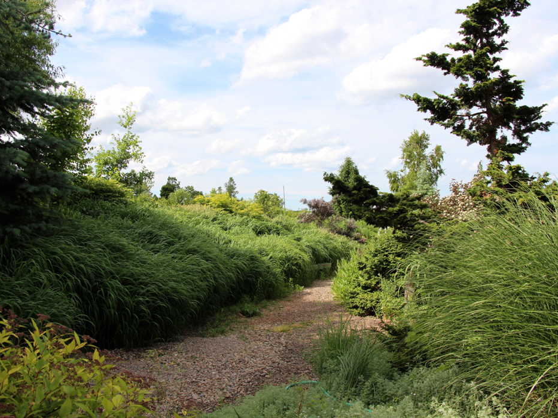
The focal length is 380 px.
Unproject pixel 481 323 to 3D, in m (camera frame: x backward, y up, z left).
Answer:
(-2.43, -0.74, -1.30)

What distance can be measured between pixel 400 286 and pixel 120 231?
432 cm

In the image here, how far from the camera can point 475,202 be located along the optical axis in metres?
6.08

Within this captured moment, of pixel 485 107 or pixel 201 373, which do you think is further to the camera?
pixel 485 107

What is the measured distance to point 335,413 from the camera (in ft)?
7.47

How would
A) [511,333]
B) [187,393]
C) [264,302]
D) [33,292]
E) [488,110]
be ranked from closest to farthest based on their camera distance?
1. [511,333]
2. [187,393]
3. [33,292]
4. [264,302]
5. [488,110]

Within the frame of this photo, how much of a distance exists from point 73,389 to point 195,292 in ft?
11.8

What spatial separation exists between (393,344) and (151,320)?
260cm

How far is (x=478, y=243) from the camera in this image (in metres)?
3.12

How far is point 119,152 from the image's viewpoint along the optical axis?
1389 cm

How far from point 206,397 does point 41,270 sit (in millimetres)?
2274

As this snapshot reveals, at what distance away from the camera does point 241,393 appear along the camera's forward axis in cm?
312

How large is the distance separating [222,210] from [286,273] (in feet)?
15.0

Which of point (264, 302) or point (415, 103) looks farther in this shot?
point (415, 103)

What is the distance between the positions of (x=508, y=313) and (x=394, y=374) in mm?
978

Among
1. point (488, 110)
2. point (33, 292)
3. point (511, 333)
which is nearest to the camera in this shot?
point (511, 333)

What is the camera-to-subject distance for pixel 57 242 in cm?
443

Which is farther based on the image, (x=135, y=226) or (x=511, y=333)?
(x=135, y=226)

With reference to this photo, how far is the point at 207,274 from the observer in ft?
17.6

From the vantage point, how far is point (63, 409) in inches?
49.0

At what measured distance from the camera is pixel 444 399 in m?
2.33

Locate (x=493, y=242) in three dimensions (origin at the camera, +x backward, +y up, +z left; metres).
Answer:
(-2.95, -0.26, -1.66)

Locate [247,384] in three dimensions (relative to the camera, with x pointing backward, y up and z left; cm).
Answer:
(-326, -153, 28)
